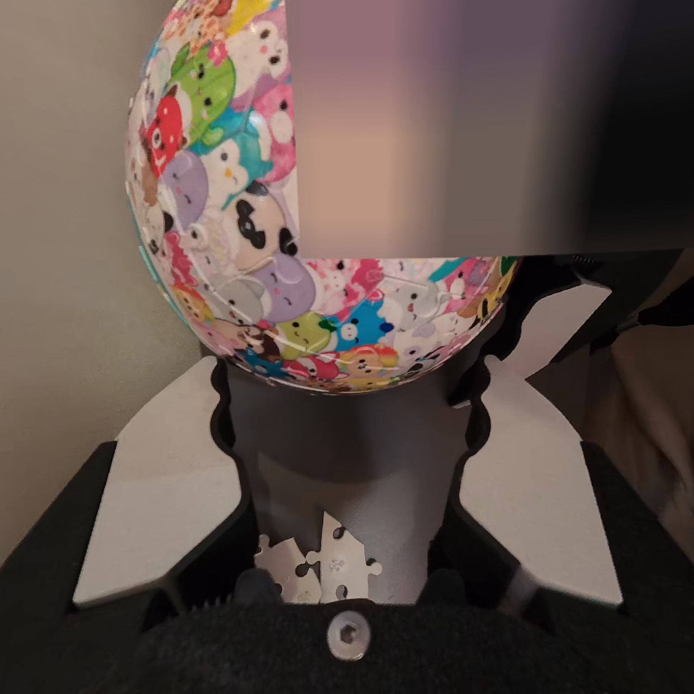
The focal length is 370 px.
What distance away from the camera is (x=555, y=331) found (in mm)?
153

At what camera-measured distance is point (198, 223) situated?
0.081 meters

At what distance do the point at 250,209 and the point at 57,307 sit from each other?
139mm

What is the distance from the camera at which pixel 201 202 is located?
0.262 ft

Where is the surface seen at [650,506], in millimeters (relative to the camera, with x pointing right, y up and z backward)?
(218, -115, -248)

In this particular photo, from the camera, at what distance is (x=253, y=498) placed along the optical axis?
162 millimetres

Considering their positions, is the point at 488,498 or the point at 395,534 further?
the point at 395,534

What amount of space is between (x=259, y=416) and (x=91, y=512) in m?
0.106

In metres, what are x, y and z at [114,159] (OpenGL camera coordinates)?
(-0.115, 0.092, -0.195)

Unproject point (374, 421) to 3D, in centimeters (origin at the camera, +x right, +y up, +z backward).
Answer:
(1.5, -4.0, -18.9)

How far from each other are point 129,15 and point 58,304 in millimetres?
173

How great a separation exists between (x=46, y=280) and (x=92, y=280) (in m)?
0.017

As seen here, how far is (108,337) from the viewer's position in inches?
6.58

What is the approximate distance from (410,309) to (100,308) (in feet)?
0.493

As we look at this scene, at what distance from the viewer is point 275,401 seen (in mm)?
178

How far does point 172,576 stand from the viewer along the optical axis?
57mm

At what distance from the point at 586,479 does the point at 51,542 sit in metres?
0.103

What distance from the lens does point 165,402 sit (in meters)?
0.099

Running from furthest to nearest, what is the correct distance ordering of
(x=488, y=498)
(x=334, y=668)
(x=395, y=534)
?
1. (x=395, y=534)
2. (x=488, y=498)
3. (x=334, y=668)

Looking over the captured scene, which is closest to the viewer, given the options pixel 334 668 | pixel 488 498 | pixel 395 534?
pixel 334 668

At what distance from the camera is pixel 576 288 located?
14.0 centimetres

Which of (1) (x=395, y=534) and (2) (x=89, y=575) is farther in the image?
(1) (x=395, y=534)
